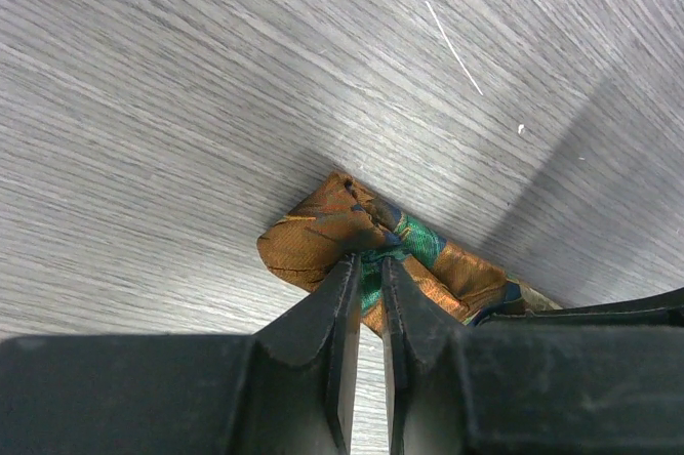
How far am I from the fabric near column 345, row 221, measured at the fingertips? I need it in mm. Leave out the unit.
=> 22
